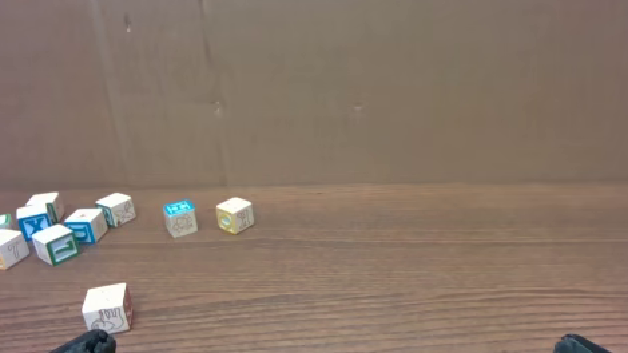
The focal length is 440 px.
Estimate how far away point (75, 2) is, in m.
0.539
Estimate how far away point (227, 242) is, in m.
0.491
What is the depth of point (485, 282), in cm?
41.7
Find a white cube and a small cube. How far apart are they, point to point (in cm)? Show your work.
White cube: at (87, 223), depth ≈ 48.4 cm
Small cube: at (58, 249), depth ≈ 45.4 cm
Offset in the image plane ≈ 2.8 cm
Depth offset = 48.4 - 45.4 = 3.0 cm
Total distance = √(offset in the image plane² + depth offset²) = √(2.8² + 3.0²) = 4.1 cm
